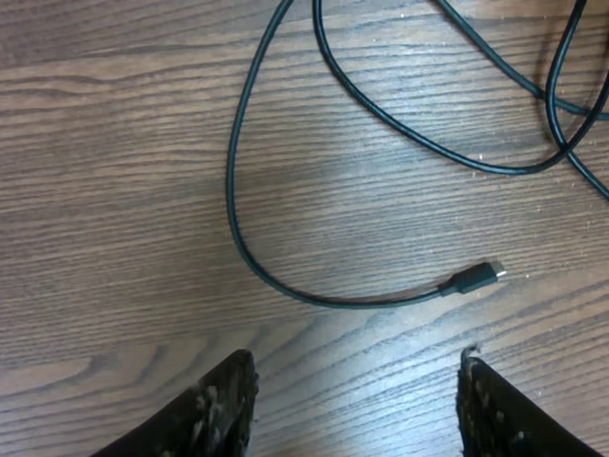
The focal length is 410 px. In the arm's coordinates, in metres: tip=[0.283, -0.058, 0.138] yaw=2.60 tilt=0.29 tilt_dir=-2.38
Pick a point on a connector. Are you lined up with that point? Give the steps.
Connector: at (481, 274)
Where the gripper would land: (340, 242)
Offset right in the picture ≈ 0.085 m
Offset up in the picture ≈ -0.020 m
Picture right, in the arm's axes = (cos(yaw), sin(yaw)) = (cos(2.60), sin(2.60)) = (-0.857, 0.516)
Picture up, in the arm's axes = (-sin(yaw), cos(yaw)) = (-0.516, -0.857)
Move = offset right · picture right + offset up · picture up = 0.085 · (-0.857, 0.516) + (-0.020) · (-0.516, -0.857) = (-0.063, 0.061) m
Goal = tip + move = (0.283, -0.058) + (-0.063, 0.061) = (0.220, 0.003) m
Distance to move = √((-0.063)² + 0.061²) = 0.088 m
Lined up (within 0.02 m)? 0.088 ≥ 0.02, so no
